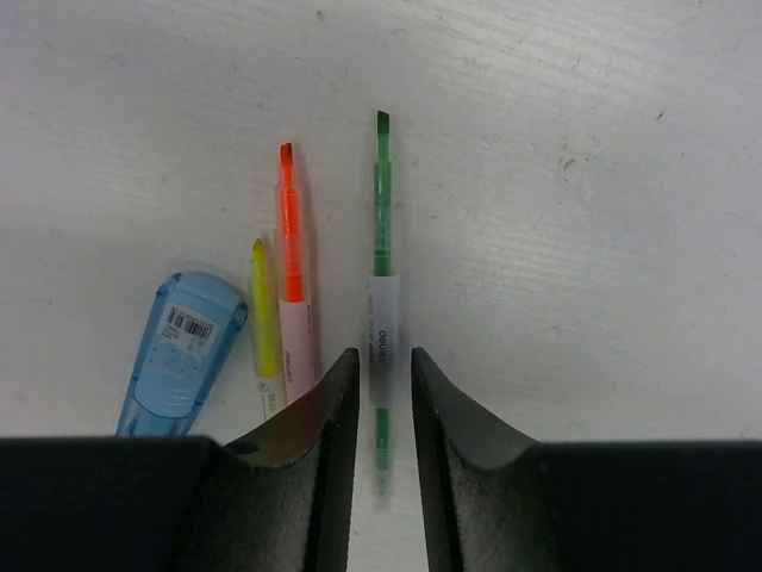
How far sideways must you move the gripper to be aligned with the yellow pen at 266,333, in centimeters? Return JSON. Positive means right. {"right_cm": -3.8}
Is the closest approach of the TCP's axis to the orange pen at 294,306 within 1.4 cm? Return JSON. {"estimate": false}
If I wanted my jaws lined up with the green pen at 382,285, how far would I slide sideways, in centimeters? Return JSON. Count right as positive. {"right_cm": -0.1}
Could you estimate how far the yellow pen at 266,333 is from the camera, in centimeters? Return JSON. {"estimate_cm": 14.7}
